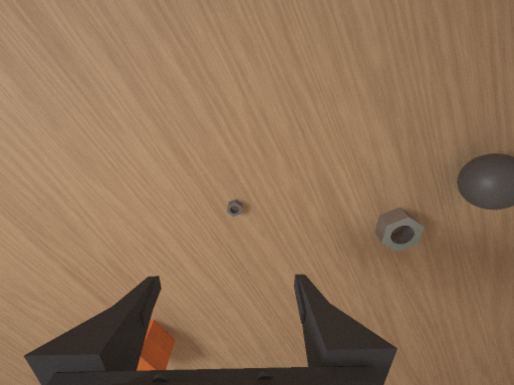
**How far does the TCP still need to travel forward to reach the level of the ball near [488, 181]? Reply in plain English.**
The ball near [488, 181] lies ahead of the gripper tips, along the gripper axis, by 5.8 cm.

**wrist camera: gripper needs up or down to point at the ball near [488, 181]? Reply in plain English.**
Aiming the end effector at the ball near [488, 181] requires, in the camera image, a move up.

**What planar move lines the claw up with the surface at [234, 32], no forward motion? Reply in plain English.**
In the wrist camera view, aligning the jaws with the surface at [234, 32] takes a move of 0.3 cm right and 12.6 cm up.

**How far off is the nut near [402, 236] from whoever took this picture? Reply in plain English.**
Seen from the camera, the nut near [402, 236] lies at a depth of 24.3 cm.

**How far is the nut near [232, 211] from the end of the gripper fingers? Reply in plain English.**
The distance from the fingertips to the nut near [232, 211] is 10.1 cm.

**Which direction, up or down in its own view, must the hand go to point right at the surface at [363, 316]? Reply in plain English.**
Judging by the wrist camera, the tool tip reaches alignment with the surface at [363, 316] by moving down.

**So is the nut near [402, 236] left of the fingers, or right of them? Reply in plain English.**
Relative to my fingers, the nut near [402, 236] is on my right.

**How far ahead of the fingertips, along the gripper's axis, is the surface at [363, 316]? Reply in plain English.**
Only counting the approach direction, the surface at [363, 316] is forward of the fingertip plane by 9.8 cm.

